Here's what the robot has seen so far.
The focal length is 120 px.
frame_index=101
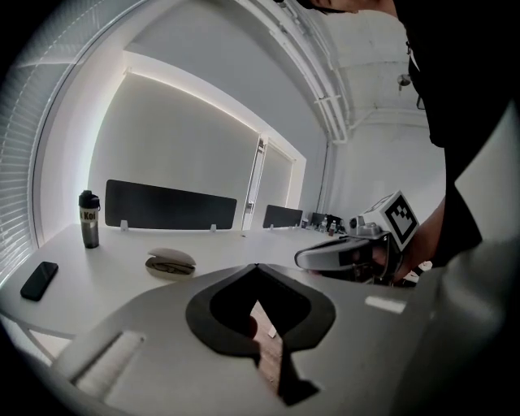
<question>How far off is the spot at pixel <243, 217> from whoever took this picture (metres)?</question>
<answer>1.291</answer>
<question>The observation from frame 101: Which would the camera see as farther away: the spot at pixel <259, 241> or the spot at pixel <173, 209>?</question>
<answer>spot at pixel <259, 241></answer>
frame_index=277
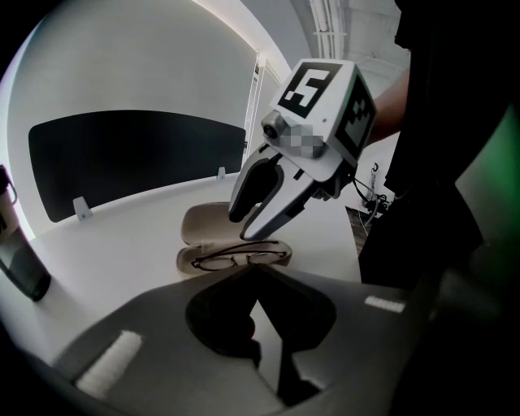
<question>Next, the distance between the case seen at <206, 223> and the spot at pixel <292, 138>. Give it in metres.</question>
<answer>0.181</answer>
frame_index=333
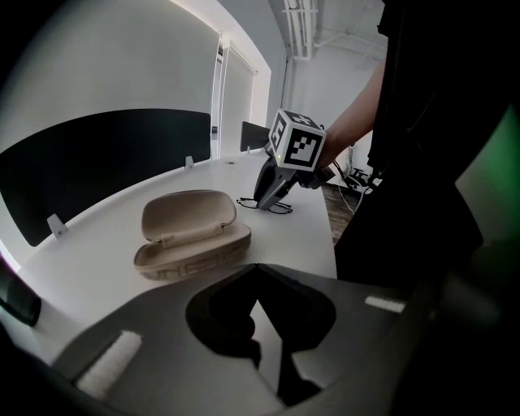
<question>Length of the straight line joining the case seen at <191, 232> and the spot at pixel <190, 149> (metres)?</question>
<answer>0.467</answer>
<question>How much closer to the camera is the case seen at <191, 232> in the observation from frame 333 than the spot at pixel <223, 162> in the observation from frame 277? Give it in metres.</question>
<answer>0.369</answer>
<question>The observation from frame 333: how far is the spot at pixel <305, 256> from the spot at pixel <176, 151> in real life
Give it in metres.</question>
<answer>0.564</answer>
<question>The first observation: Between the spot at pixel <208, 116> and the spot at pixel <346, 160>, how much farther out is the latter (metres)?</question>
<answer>1.855</answer>
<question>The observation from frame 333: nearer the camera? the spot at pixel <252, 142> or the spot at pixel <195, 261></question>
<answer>spot at pixel <195, 261></answer>
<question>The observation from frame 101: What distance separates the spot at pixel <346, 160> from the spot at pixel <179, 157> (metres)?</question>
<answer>3.513</answer>
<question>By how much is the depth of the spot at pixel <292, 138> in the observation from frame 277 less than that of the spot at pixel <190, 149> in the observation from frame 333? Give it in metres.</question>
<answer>0.379</answer>
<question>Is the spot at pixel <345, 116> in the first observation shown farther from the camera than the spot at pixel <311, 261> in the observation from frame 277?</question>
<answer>yes</answer>
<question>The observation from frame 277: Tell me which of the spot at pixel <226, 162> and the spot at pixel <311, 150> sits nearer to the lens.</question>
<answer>spot at pixel <311, 150></answer>
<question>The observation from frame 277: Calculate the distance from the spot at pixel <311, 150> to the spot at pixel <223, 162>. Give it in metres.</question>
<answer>0.527</answer>
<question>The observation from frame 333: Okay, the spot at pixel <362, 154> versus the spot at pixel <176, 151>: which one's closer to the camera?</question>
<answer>spot at pixel <176, 151></answer>
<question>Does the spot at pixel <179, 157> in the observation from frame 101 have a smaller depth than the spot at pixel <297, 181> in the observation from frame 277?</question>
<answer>no</answer>
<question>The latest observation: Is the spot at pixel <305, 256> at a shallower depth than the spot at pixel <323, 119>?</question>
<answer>yes</answer>
